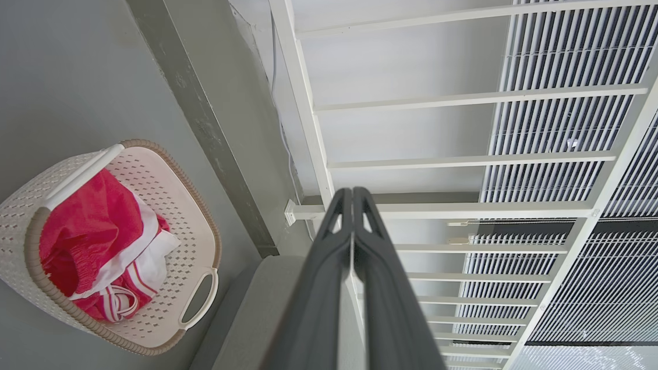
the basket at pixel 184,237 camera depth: 557 mm
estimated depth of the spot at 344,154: 1110 mm
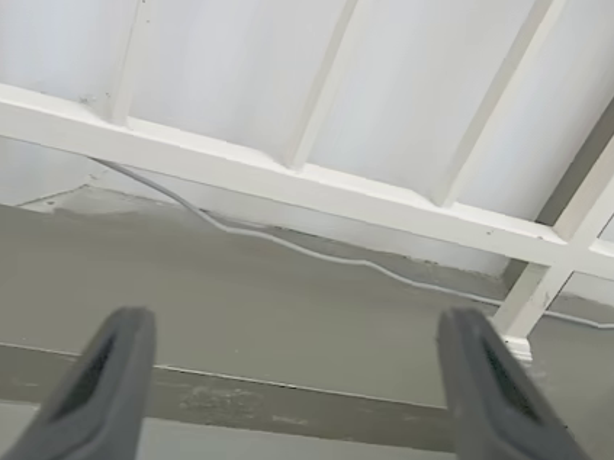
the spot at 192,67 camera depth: 945 mm
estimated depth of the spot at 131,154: 725 mm
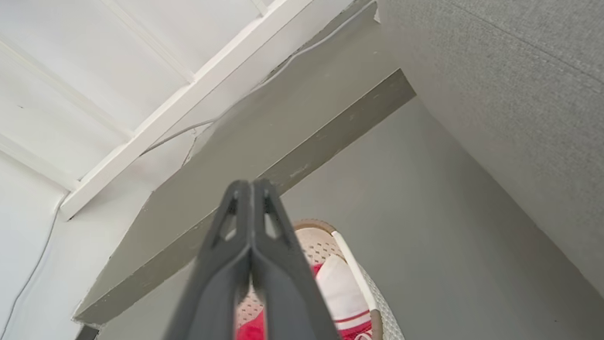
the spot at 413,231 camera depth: 582 mm
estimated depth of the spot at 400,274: 554 mm
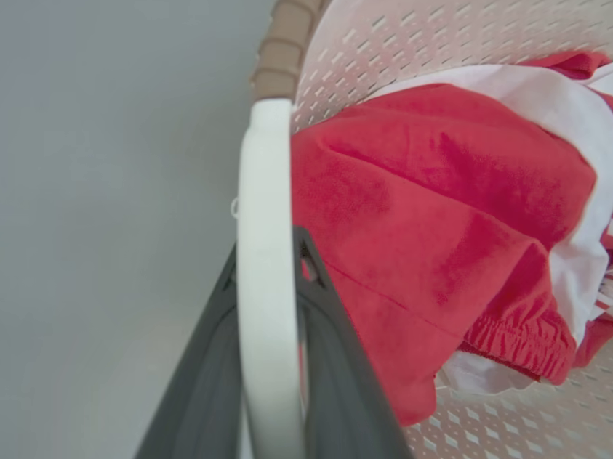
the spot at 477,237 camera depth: 167 mm
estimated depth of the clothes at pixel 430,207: 163 mm
